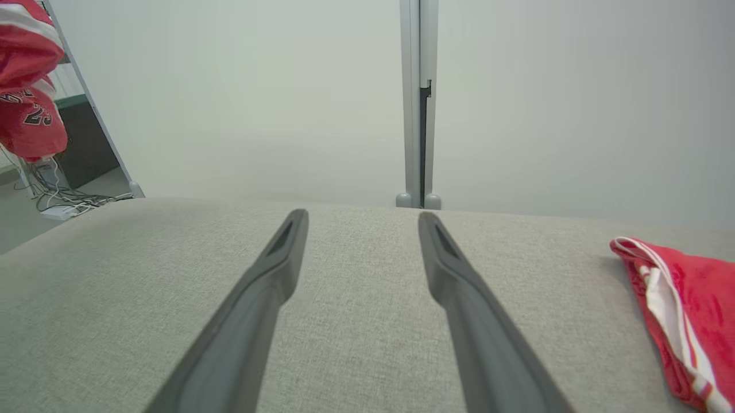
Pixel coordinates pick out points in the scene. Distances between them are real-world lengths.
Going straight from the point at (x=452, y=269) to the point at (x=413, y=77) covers 57 cm.
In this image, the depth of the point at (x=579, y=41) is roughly 46 cm.
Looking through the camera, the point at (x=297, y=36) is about 59 cm away.
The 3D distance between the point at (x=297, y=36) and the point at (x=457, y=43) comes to 33 cm.
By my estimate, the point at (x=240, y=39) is 63 cm from the camera.
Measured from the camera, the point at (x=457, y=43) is 52 cm away.
